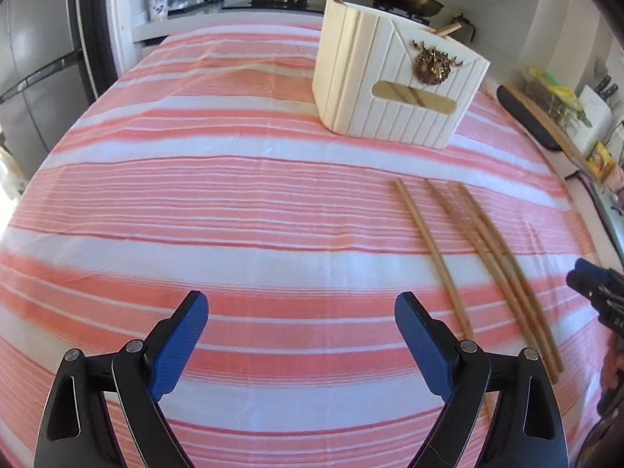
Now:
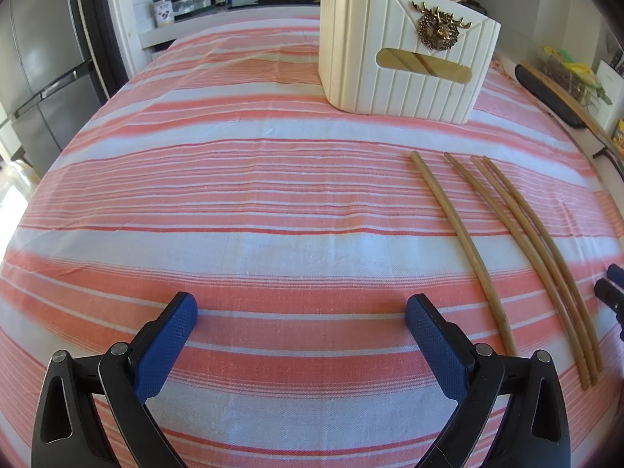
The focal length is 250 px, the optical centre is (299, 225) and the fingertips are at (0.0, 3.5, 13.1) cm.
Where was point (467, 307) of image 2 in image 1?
[437, 313]
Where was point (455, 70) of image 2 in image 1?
[441, 102]
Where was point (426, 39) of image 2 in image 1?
[419, 75]
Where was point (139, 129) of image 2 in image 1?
[138, 135]
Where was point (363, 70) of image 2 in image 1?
[358, 99]
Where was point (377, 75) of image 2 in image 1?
[370, 104]
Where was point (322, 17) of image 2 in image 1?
[323, 41]
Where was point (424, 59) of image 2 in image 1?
[416, 91]
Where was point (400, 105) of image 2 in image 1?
[388, 131]
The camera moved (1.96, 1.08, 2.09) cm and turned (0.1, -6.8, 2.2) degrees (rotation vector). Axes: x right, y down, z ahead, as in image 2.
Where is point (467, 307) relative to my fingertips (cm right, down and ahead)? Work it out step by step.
Match in image 1: (437, 313)
Lens distortion: too large to triangulate
Depth by eye ~ 10.5 cm
Right of the camera ~ 8.8 cm
Down from the camera ~ 4.3 cm
Offset = (right, down, depth) - fingertips = (8.8, 4.3, 10.5) - (0.0, 3.5, 13.1) = (8.8, 0.8, -2.6) cm
Between the fingers? no
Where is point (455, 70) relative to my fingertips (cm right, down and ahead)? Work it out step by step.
Match in image 1: (441, 102)
Lens distortion: too large to triangulate
Depth by eye ~ 15.7 cm
Right of the camera ~ 13.8 cm
Down from the camera ~ -13.7 cm
Offset = (right, down, depth) - fingertips = (13.8, -13.7, 15.7) - (0.0, 3.5, 13.1) = (13.8, -17.2, 2.6) cm
Between the fingers? no
